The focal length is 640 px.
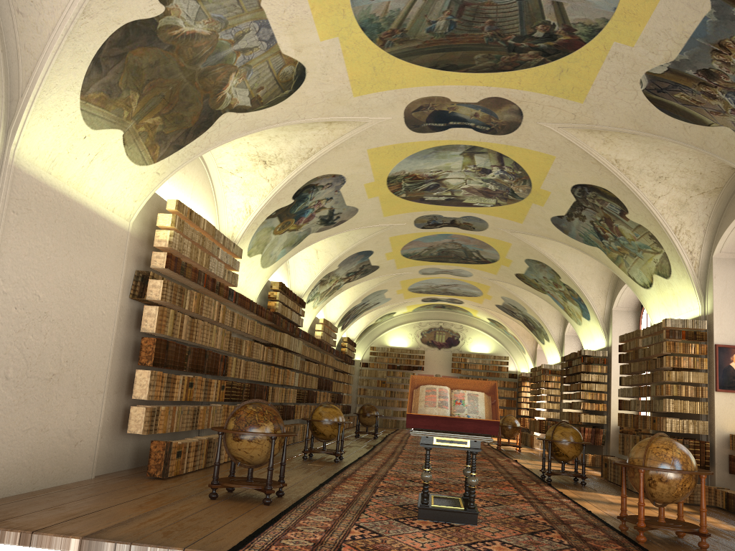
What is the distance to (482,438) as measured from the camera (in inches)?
337

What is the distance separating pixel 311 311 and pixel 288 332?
451cm

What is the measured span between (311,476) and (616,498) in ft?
20.5

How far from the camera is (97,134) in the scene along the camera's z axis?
898cm

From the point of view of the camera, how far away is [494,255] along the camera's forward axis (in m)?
23.9

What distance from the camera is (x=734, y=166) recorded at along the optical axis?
10.6m

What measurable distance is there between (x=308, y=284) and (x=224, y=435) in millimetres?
13805

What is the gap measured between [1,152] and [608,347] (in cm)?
1936

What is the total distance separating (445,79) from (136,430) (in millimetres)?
8240

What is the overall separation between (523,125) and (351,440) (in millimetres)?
14985

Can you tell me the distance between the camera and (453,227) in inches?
844

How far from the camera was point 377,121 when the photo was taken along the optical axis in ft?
43.6

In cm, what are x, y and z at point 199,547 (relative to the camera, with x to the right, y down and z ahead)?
(-166, 256, 626)

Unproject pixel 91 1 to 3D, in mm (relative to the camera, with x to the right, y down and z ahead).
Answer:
(-3199, -3330, 7377)

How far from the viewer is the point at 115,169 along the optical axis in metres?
9.76

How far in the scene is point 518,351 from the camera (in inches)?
1543

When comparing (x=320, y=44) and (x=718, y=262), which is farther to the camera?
(x=718, y=262)

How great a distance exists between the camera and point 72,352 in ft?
30.4

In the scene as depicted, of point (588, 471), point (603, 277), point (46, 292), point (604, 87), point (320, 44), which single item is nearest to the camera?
point (46, 292)

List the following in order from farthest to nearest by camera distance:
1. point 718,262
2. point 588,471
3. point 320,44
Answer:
1. point 588,471
2. point 718,262
3. point 320,44

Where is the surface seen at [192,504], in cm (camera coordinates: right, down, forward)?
(-236, 290, 855)

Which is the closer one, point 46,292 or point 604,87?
point 46,292

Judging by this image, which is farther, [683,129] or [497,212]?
[497,212]
